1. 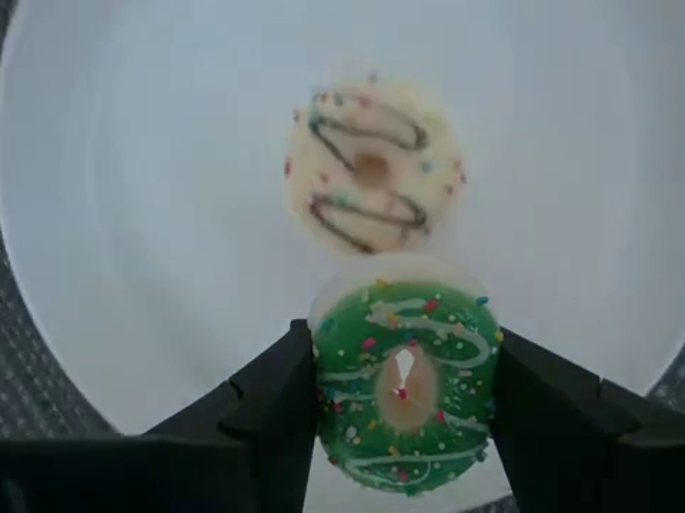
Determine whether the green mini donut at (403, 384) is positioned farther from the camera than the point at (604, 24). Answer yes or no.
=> no
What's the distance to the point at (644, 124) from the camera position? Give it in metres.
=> roughly 0.119 metres
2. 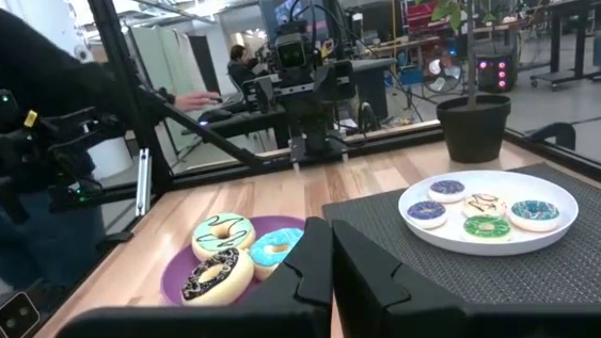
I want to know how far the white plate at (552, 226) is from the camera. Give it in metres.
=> roughly 0.367 metres
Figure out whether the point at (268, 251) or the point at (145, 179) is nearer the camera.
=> the point at (268, 251)
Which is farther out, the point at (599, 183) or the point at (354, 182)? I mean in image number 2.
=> the point at (354, 182)
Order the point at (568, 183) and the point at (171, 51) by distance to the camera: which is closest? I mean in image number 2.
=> the point at (568, 183)
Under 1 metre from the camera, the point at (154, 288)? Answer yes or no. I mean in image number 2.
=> yes
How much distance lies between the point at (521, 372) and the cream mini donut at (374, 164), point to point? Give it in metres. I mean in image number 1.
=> roughly 0.063 metres
